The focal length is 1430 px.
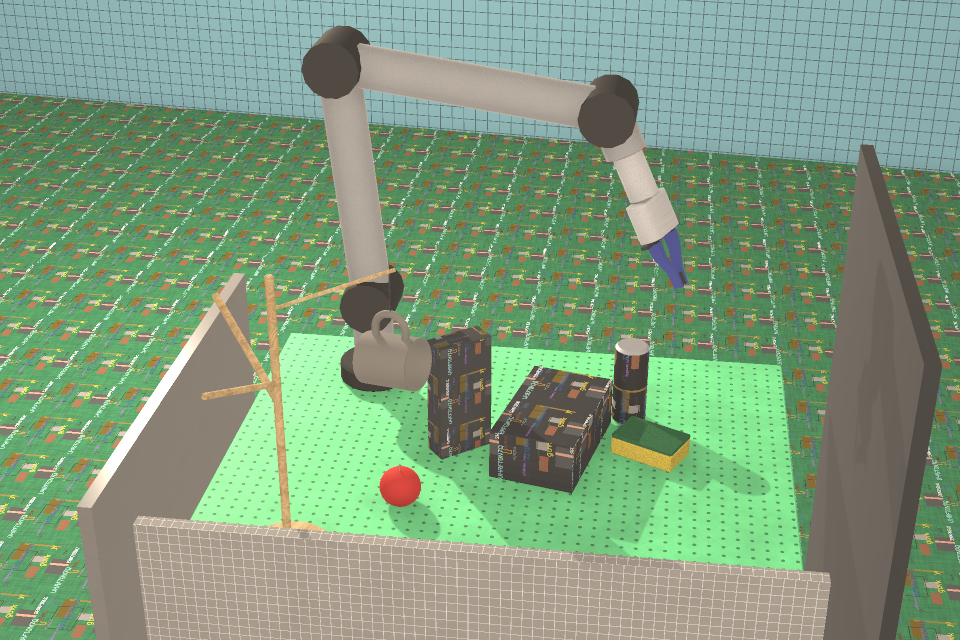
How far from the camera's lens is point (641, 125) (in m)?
5.131

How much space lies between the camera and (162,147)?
5148 millimetres

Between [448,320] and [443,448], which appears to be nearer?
[443,448]

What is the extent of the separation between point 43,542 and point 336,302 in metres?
1.251

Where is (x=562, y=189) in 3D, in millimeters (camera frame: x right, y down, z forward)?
(276, -437, 4802)

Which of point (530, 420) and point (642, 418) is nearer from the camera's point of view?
point (530, 420)

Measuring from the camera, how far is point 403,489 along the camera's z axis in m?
2.034

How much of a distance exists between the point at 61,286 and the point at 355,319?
6.835 feet

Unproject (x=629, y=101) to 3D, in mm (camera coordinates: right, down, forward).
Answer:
(222, -325, 2133)

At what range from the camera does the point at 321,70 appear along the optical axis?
2125 millimetres

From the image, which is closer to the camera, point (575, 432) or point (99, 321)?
point (575, 432)

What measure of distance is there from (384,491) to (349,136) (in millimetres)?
546

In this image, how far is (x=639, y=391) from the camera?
2.234 meters

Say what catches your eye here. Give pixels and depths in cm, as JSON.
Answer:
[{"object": "box", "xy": [550, 429], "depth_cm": 210.4}, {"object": "mug", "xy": [392, 356], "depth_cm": 179.1}]

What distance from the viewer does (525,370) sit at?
242.4 cm

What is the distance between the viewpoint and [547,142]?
520.5cm

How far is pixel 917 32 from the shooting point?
4763 millimetres

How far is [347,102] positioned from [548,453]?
0.606 meters
